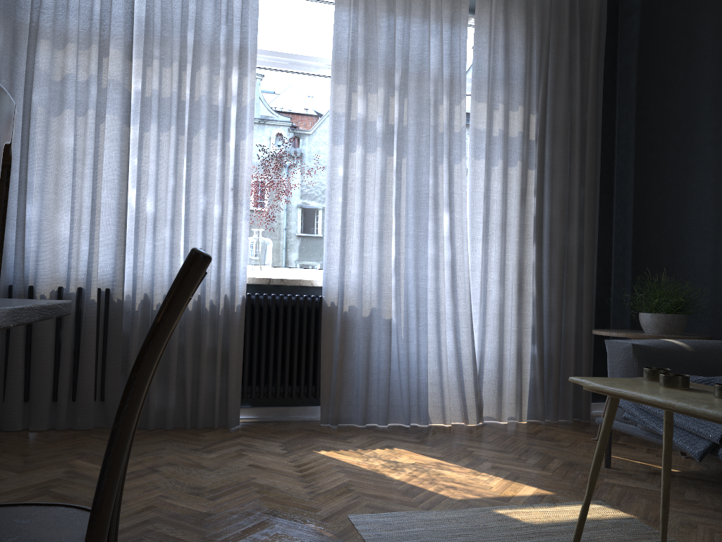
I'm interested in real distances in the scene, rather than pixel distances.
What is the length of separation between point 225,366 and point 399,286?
109cm

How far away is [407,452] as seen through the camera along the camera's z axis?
304cm

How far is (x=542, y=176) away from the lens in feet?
12.9

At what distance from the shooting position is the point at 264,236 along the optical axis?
390 cm

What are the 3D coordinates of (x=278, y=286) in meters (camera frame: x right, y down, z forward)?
(-0.49, 0.03, 3.71)

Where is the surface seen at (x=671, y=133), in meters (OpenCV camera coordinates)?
(1.91, -0.91, 3.84)

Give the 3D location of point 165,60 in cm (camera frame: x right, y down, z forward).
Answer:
(-105, -118, 335)

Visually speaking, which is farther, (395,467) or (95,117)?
(95,117)

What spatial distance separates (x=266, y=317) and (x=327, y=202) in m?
0.75

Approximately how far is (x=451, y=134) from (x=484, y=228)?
1.97ft

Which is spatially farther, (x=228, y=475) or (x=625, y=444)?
(x=625, y=444)

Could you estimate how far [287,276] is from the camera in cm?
392

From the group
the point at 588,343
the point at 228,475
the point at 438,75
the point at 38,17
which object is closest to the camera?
the point at 228,475

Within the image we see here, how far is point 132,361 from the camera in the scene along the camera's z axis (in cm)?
328

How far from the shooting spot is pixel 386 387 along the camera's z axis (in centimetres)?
363

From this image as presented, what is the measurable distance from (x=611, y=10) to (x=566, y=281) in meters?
1.96

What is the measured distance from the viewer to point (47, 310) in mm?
1091

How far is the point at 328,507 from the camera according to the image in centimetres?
222

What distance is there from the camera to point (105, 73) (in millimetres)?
3285

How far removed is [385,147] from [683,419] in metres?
2.15

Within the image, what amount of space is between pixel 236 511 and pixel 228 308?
1.51 meters

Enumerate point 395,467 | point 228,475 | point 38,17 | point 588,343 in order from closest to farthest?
point 228,475
point 395,467
point 38,17
point 588,343

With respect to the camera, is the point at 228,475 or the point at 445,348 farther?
the point at 445,348
